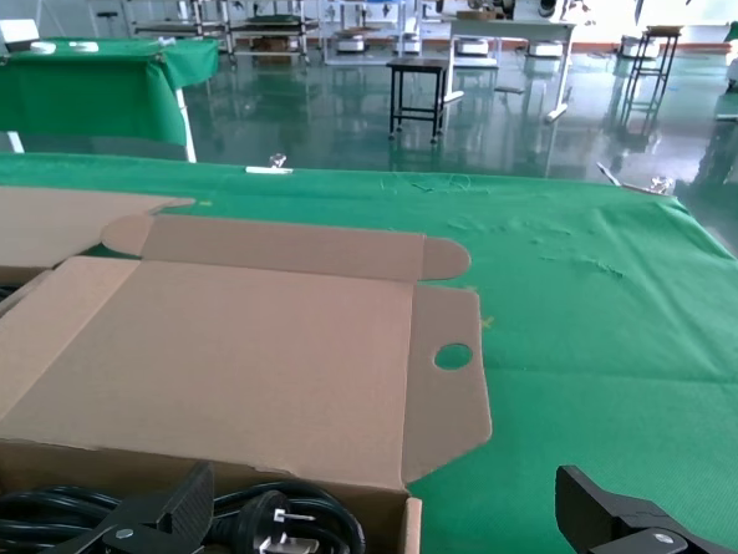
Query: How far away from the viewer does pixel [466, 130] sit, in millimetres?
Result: roughly 3105 millimetres
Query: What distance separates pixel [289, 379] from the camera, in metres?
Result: roughly 0.307 metres
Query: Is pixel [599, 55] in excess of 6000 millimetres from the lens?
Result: no
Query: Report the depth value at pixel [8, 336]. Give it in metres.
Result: roughly 0.315 metres
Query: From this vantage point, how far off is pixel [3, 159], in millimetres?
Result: roughly 808 millimetres
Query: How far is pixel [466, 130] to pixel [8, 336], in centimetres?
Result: roughly 307.6 centimetres
